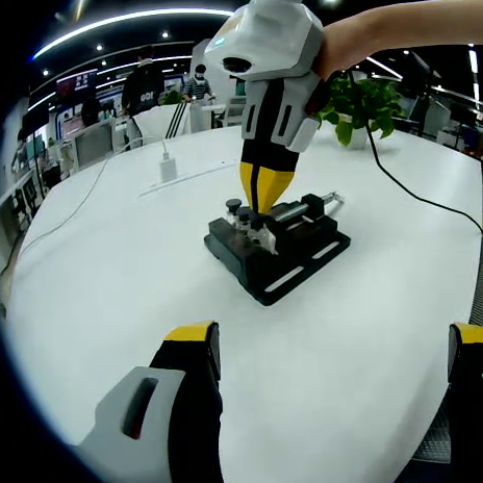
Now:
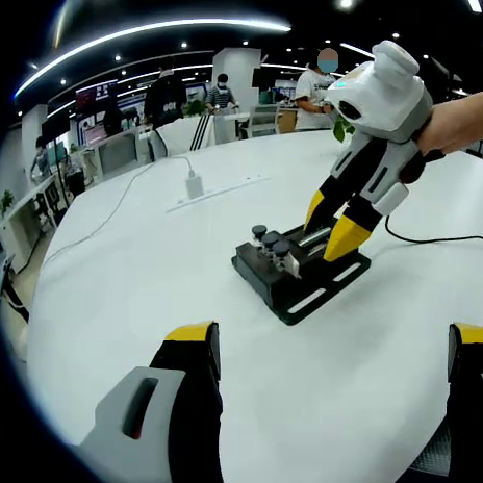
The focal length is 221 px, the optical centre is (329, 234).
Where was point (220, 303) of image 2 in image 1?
[193, 284]
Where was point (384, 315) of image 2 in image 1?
[368, 294]
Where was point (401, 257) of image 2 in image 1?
[381, 236]
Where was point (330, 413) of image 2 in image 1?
[318, 402]
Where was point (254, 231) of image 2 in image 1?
[228, 205]
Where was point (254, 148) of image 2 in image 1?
[229, 134]
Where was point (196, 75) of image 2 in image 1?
[174, 66]
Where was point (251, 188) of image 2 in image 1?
[226, 172]
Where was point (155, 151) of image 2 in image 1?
[131, 143]
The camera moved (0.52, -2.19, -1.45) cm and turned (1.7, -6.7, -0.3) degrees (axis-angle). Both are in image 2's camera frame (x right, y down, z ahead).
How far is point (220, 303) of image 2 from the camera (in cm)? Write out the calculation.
In image 1: (193, 284)
Lens distortion: too large to triangulate
Estimated depth ≈ 23.1 cm
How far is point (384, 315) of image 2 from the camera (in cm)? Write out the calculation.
In image 1: (368, 294)
Lens distortion: too large to triangulate
Estimated depth ≈ 23.9 cm
